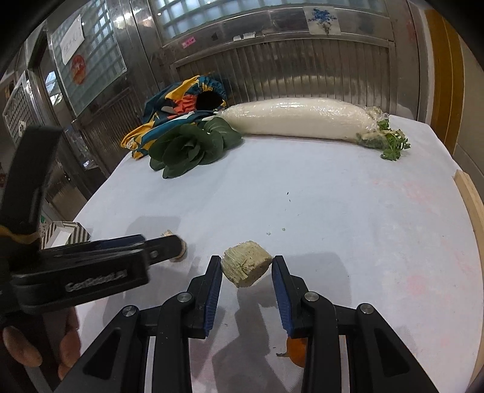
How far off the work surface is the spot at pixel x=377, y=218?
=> 0.0 cm.
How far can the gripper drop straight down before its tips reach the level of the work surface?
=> 2.6 cm.
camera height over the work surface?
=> 14.3 cm.
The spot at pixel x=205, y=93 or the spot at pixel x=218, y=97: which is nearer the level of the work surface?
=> The spot at pixel x=218, y=97.
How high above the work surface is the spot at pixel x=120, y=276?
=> 8.3 cm.
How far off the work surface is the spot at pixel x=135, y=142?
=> 4.2 cm.
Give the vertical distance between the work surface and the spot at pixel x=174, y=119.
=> 5.7 cm.
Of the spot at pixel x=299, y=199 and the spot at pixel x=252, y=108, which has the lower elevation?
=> The spot at pixel x=299, y=199.
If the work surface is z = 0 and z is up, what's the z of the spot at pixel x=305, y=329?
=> 6.0 cm.
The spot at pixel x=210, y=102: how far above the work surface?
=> 5.4 cm.
